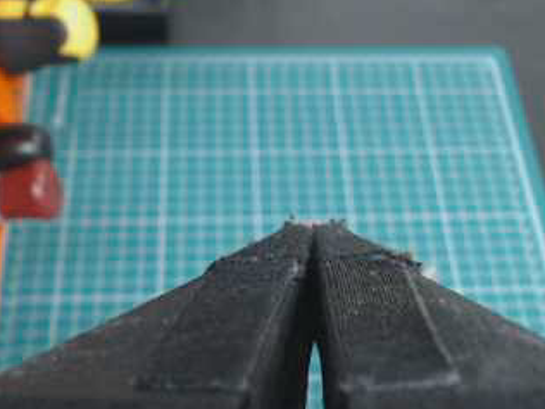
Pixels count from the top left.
Q1. Tell me the distance from the camera to the surface at (x=12, y=399). Tell me briefly.
A1. Looks like 7.6 centimeters.

Q2. Say the depth of the surface at (x=383, y=204). Answer in a sentence.
A2. The camera is 57.8 centimeters from the surface at (x=383, y=204).

Q3. Of the surface at (x=111, y=311) and the surface at (x=276, y=66), which has the smaller depth? Tell me briefly.
A3. Going with the surface at (x=111, y=311).

Q4. distance from camera to the surface at (x=212, y=221)? Answer in a sentence.
A4. It's 56.8 centimeters away.

